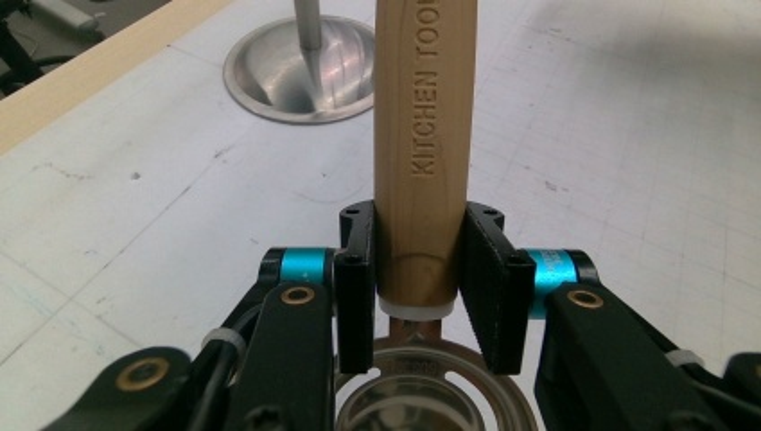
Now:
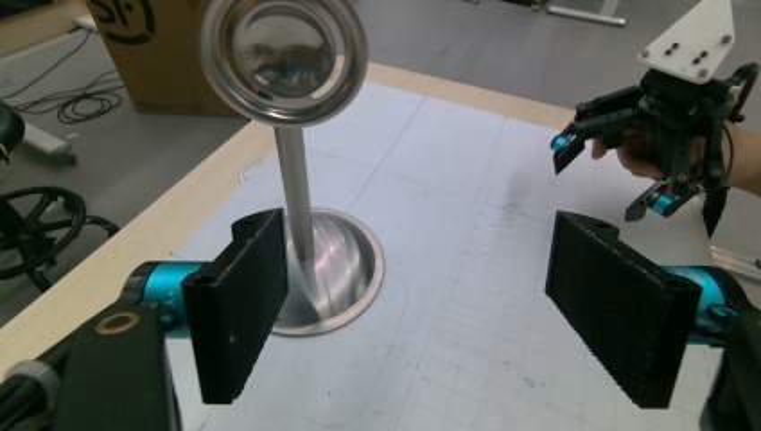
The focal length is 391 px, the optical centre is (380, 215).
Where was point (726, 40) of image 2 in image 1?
out of view
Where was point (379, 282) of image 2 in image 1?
hidden
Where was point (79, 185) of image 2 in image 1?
hidden
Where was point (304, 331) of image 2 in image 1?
[301, 119]
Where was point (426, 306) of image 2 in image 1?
hidden
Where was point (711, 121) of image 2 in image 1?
out of view
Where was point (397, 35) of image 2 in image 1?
out of view
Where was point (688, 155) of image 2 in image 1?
out of view
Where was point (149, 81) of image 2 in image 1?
out of view
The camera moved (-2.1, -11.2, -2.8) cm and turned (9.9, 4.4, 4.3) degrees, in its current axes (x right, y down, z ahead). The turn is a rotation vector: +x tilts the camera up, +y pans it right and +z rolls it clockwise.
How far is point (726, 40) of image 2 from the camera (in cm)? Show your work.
Same point in image 1: out of view, so can't triangulate
Estimated depth ≈ 29.3 cm
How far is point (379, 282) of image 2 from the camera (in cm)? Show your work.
Same point in image 1: hidden, so can't triangulate
Estimated depth ≈ 35.9 cm
